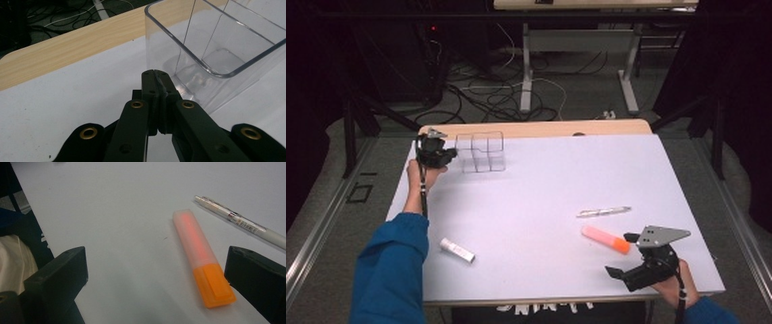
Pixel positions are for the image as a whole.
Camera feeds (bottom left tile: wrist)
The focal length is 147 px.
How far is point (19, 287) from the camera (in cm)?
20.8
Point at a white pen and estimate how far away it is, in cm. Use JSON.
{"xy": [243, 223], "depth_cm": 18.0}
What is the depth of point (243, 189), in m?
0.224
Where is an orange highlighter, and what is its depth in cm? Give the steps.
Pixel: (203, 256)
Endpoints: (185, 209), (221, 306)
Size in pixels = √((221 - 185)² + (306 - 209)²) = 103 px
Physical size ≈ 11.5 cm
Distance = focal length × physical size / size in pixels = 147 × 11.5 / 103 = 16.4 cm
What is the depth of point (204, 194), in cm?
22.4
